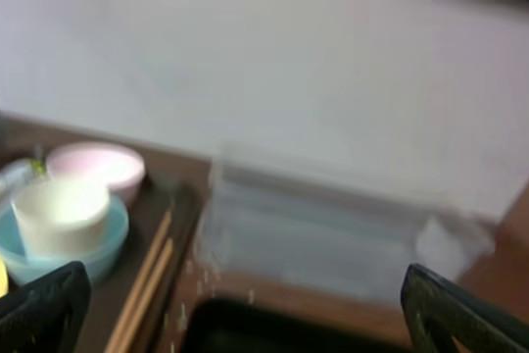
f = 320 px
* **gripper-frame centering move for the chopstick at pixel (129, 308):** left 4 inches / down 6 inches
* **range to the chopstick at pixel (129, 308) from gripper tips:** 9 inches
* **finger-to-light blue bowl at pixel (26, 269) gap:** 10 inches
